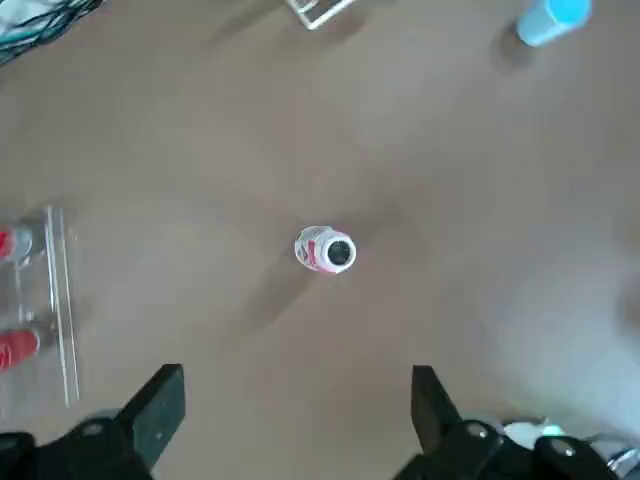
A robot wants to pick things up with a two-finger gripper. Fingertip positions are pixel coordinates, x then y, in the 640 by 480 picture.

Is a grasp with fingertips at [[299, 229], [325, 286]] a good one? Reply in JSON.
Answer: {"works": false, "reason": "slips"}

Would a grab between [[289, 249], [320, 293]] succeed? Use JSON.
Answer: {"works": false, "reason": "misses"}

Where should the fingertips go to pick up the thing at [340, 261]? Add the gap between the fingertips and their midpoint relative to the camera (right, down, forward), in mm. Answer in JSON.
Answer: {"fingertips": [[324, 280], [334, 222]], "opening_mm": 70, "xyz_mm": [10, 7, 468]}

